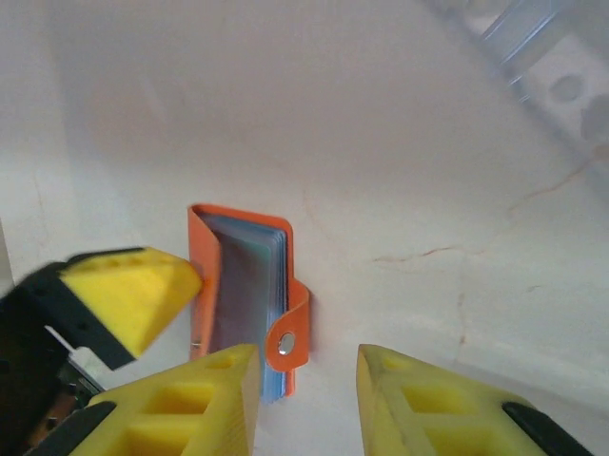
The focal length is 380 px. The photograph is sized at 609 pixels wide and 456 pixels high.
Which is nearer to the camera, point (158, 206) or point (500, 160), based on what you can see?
point (500, 160)

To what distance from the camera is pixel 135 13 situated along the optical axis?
0.763ft

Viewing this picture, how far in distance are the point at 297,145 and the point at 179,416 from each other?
13.1 centimetres

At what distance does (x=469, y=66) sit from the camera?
0.391 ft

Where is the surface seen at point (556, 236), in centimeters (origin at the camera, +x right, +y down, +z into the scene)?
(7.8, 0.2, 11.3)

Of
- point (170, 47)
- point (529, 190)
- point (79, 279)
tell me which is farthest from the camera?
point (170, 47)

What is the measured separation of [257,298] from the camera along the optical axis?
19.8cm

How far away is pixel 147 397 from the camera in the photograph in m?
0.07

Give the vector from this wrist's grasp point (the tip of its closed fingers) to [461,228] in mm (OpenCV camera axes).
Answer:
(55, -33, 37)

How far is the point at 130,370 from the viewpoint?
34.9 centimetres

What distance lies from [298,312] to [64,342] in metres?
0.13

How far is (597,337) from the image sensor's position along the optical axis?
112 millimetres

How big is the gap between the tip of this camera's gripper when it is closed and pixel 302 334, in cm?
8.6

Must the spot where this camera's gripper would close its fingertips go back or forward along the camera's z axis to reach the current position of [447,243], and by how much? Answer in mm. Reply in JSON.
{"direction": "forward", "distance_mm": 41}

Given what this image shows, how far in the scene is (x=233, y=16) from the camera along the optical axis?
180 mm

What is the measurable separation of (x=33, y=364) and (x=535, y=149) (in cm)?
21.7

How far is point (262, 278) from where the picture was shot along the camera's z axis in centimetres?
19.2

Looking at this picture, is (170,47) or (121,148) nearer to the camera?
(170,47)

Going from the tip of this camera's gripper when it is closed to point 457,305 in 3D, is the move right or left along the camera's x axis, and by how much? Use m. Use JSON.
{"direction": "right", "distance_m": 0.056}

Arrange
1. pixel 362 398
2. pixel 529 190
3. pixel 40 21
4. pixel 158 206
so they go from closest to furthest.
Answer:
1. pixel 362 398
2. pixel 529 190
3. pixel 158 206
4. pixel 40 21

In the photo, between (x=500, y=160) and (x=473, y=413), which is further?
(x=500, y=160)

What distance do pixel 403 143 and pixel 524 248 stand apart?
54 millimetres

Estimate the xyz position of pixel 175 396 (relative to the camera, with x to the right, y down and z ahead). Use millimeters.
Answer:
(-25, 33, 73)

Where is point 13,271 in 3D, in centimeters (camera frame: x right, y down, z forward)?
(-44.9, 6.7, 57.5)

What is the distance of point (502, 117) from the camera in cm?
11.6

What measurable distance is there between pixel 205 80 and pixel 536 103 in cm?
15.9

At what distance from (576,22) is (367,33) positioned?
65 millimetres
